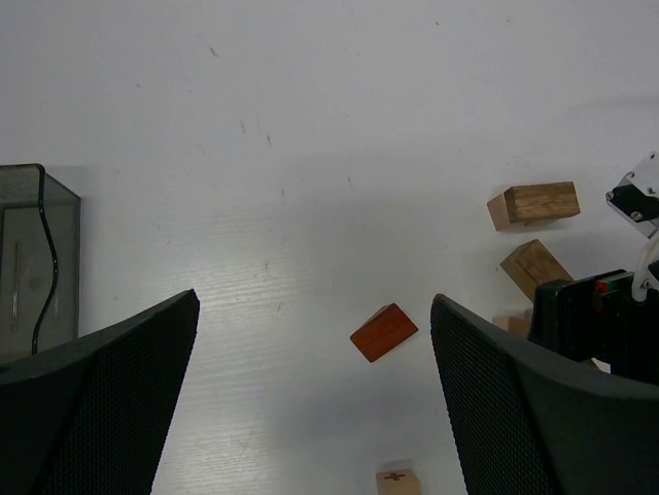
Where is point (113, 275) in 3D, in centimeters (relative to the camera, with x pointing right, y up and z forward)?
(-18.7, -2.2, 35.0)

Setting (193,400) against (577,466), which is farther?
(193,400)

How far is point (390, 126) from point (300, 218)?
5.13 inches

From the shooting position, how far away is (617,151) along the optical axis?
41.4 cm

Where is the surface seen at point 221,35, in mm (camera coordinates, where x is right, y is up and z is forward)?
(-107, 216, 403)

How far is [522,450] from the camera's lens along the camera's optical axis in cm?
7.7

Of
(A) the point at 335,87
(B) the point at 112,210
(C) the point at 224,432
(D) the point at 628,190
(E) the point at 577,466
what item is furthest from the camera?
(A) the point at 335,87

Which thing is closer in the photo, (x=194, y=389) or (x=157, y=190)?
(x=194, y=389)

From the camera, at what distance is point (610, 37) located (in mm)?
441

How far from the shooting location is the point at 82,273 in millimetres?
348

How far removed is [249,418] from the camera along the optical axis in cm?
33.7

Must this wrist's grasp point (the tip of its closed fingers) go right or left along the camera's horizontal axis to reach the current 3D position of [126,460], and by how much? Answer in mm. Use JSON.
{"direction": "left", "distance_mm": 43}

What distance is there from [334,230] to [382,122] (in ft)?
0.398

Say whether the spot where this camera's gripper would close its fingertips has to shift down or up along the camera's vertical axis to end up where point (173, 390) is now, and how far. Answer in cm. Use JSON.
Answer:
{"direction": "down", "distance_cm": 2.6}

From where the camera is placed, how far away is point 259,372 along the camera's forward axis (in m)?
0.344

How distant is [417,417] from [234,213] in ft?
0.795

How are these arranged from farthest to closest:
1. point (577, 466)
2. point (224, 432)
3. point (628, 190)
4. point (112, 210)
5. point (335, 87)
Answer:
point (335, 87) → point (112, 210) → point (224, 432) → point (628, 190) → point (577, 466)

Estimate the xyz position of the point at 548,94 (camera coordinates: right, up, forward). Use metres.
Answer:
(0.232, 0.164, 0.421)

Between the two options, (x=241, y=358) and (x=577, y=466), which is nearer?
(x=577, y=466)

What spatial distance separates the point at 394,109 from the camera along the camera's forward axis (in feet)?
1.320

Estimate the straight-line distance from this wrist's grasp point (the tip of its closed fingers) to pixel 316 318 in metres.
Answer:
0.212

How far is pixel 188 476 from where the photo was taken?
1.065 feet

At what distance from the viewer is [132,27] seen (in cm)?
39.7

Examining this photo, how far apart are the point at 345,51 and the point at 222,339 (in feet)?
1.010

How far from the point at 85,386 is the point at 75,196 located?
33.2 cm

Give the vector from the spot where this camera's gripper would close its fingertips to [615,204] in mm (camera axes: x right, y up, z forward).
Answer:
(179, 45, 90)

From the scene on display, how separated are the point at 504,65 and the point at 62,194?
0.446 metres
